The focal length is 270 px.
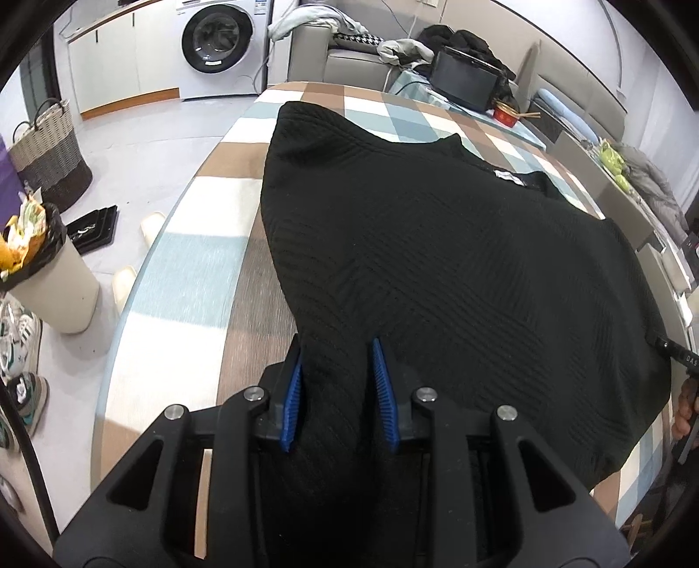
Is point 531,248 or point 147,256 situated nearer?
point 147,256

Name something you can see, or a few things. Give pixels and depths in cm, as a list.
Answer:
- checked tablecloth [192,262]: 17.0 cm
- white label [509,177]: 31.7 cm
- black garment [437,262]: 18.4 cm

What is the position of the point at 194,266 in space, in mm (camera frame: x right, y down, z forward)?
(-99, -6, 168)

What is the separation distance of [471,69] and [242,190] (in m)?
1.140

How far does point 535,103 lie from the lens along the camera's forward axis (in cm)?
194.0

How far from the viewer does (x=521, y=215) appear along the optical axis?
0.245 meters

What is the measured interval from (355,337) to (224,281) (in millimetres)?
94

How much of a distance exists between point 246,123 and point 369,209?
22.7 centimetres

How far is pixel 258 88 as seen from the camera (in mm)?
1637

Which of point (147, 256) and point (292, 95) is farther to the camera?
point (292, 95)

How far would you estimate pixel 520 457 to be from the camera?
0.046 metres

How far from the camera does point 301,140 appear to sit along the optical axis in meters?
0.207

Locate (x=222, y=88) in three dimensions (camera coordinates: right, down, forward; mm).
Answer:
(-894, -1435, 1581)

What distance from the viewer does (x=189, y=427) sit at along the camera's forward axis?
0.063 metres

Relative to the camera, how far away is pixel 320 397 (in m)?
0.104

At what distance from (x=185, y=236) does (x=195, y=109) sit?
197.4 cm

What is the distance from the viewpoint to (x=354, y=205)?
20.0cm
